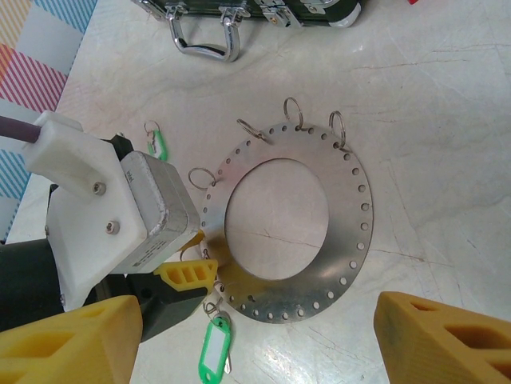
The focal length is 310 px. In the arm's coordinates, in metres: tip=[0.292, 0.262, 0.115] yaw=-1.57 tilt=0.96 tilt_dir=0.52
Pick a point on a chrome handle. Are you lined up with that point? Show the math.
Chrome handle: at (233, 15)
Going straight down, the gripper lands at: (365, 306)
Error right in the image ≈ -0.066 m
Error up in the image ≈ 0.221 m
Image right, in the arm's axes = (cos(yaw), sin(yaw)) = (cos(-1.57), sin(-1.57)) = (0.001, -1.000)
Image up, in the arm's axes = (-sin(yaw), cos(yaw)) = (1.000, 0.001)
Move = error right × image right + error up × image up = -0.066 × (0.001, -1.000) + 0.221 × (1.000, 0.001) = (0.221, 0.066) m
New position = tip + move = (0.292, 0.262) + (0.221, 0.066) = (0.513, 0.328) m
Distance to move = √(0.221² + 0.066²) = 0.231 m
Lined up (within 0.02 m)? 0.231 ≥ 0.02, so no
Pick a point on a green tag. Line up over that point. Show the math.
Green tag: at (217, 342)
Going straight down, the gripper lands at: (365, 306)
Error right in the image ≈ -0.108 m
Error up in the image ≈ -0.024 m
Image right, in the arm's axes = (cos(yaw), sin(yaw)) = (cos(-1.57), sin(-1.57)) = (0.001, -1.000)
Image up, in the arm's axes = (-sin(yaw), cos(yaw)) = (1.000, 0.001)
Move = error right × image right + error up × image up = -0.108 × (0.001, -1.000) + (-0.024) × (1.000, 0.001) = (-0.024, 0.108) m
New position = tip + move = (0.292, 0.262) + (-0.024, 0.108) = (0.268, 0.370) m
Distance to move = √((-0.024)² + 0.108²) = 0.111 m
Lined up before moving (within 0.02 m)? 0.111 ≥ 0.02, so no
